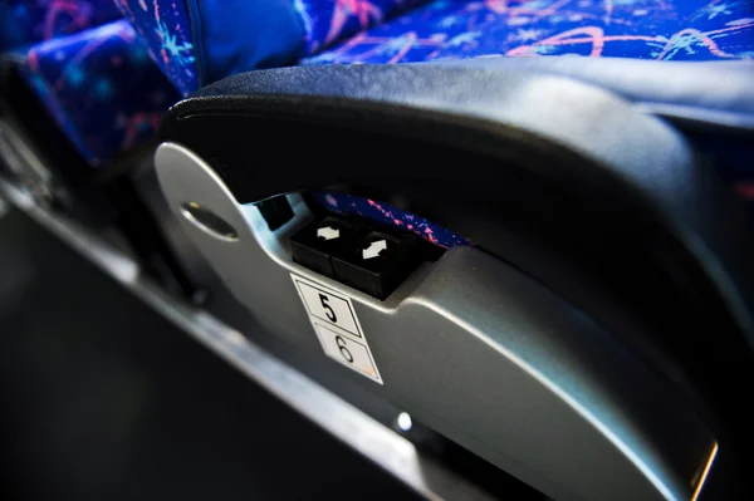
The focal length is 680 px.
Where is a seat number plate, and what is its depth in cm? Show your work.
Location: (337, 327)
Edges: (292, 274), (380, 383)
Size in the image = √((380 - 292)² + (383 - 274)²) = 140 px
Physical size ≈ 7.4 cm
Depth = focal length × physical size / size in the image = 680 × 7.4 / 140 = 35.9 cm
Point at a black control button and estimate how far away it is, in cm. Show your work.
Location: (376, 263)
Edges: (336, 274), (417, 251)
Size in the image = √((417 - 336)² + (274 - 251)²) = 84 px
Physical size ≈ 4.0 cm
Depth = focal length × physical size / size in the image = 680 × 4.0 / 84 = 32.4 cm
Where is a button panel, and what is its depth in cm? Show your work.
Location: (357, 254)
Edges: (290, 240), (416, 265)
Size in the image = √((416 - 290)² + (265 - 240)²) = 128 px
Physical size ≈ 6.2 cm
Depth = focal length × physical size / size in the image = 680 × 6.2 / 128 = 32.9 cm
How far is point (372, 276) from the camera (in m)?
0.32
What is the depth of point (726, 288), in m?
0.20
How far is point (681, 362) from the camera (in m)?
0.22
